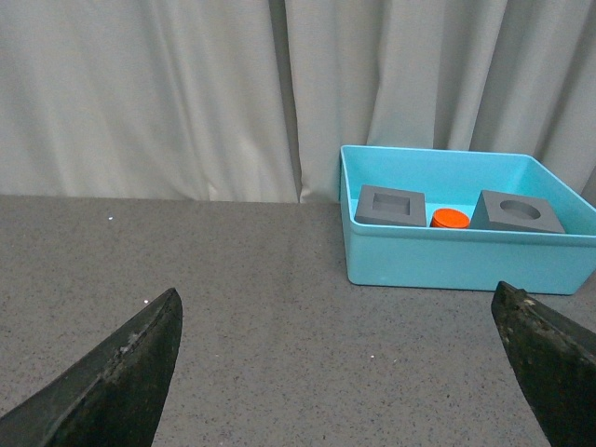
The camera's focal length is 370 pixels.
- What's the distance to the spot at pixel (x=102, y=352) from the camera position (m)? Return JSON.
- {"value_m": 0.072}
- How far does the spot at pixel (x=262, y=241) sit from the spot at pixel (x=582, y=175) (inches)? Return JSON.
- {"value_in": 21.9}
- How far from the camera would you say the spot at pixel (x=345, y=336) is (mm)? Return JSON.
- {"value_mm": 420}
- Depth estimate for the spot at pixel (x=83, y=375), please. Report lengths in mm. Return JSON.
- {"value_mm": 66}
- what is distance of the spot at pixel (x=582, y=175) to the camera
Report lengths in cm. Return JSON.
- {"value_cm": 63.1}
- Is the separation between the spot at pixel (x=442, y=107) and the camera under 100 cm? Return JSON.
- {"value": true}
